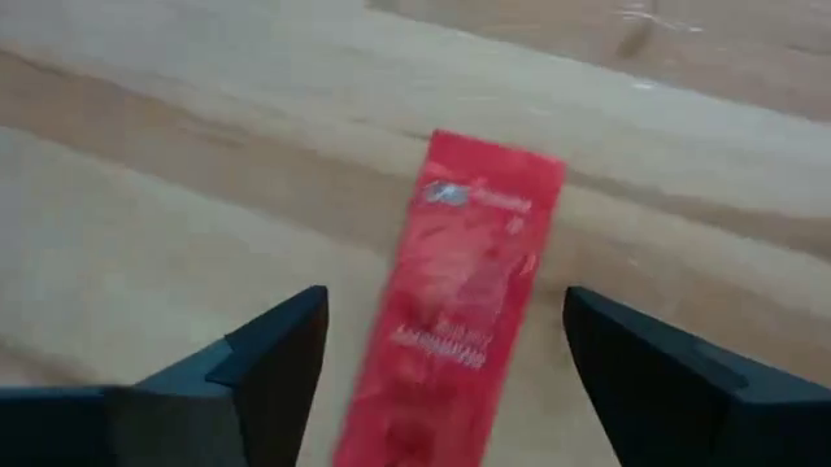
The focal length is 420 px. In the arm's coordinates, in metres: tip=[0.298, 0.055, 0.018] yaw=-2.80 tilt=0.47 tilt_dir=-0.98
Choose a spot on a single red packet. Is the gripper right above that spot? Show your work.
Single red packet: pixel (453, 305)
Spot straight below the gripper: (458, 299)
Offset right in the picture ≈ -0.002 m
Offset up in the picture ≈ -0.002 m
Picture right, in the arm's axes = (cos(yaw), sin(yaw)) = (cos(-2.80), sin(-2.80)) = (-0.942, -0.335)
Picture up, in the arm's axes = (-sin(yaw), cos(yaw)) = (0.335, -0.942)
Move = offset right · picture right + offset up · picture up = -0.002 · (-0.942, -0.335) + (-0.002) · (0.335, -0.942) = (0.001, 0.003) m
Goal = tip + move = (0.298, 0.055) + (0.001, 0.003) = (0.299, 0.058) m
Length of the move = √(0.001² + 0.003²) = 0.003 m
Lined up (within 0.02 m)? 0.003 < 0.02, so yes
